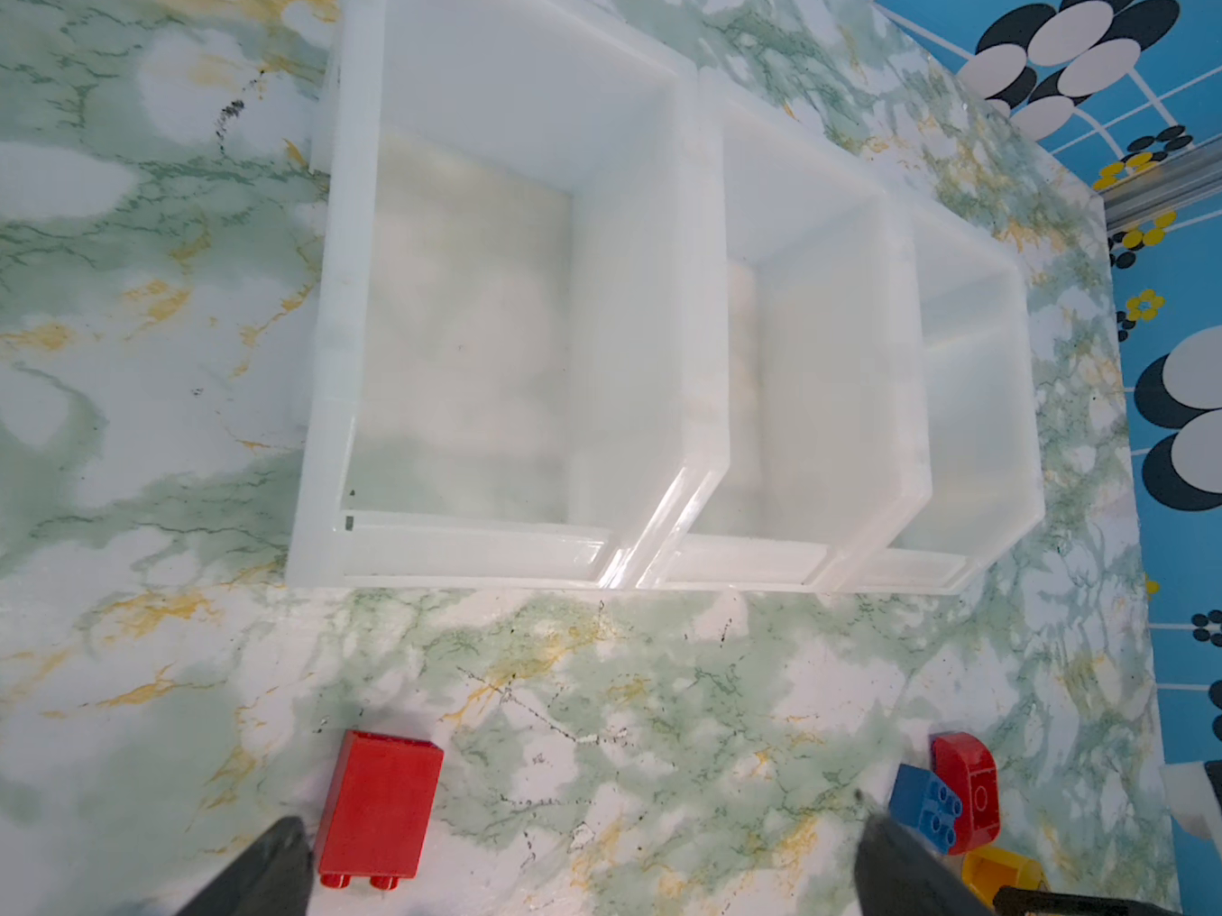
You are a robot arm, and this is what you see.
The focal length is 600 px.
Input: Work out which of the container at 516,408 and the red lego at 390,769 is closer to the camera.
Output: Looks like the red lego.
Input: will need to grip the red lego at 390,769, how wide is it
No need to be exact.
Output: Best guess: 3 centimetres.
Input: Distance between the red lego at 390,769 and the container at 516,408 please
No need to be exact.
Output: It's about 14 centimetres.
